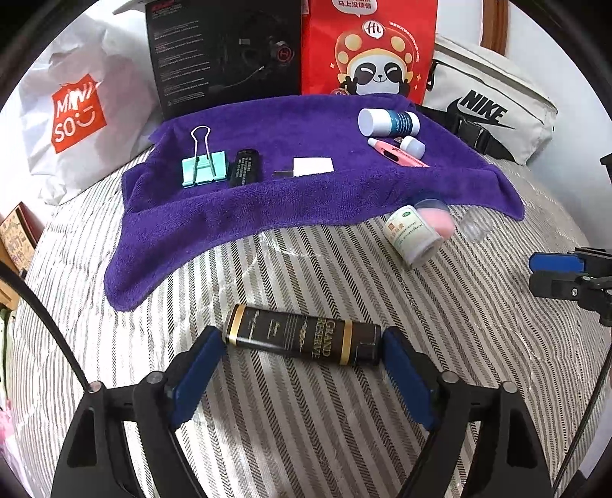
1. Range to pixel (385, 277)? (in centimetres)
approx. 13.8cm
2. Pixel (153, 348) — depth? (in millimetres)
approx. 110mm
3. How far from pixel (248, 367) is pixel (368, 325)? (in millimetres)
approx. 64mm
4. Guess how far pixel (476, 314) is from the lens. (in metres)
approx. 0.120m
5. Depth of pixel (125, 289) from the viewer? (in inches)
approx. 4.7in
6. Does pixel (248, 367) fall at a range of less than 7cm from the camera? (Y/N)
N
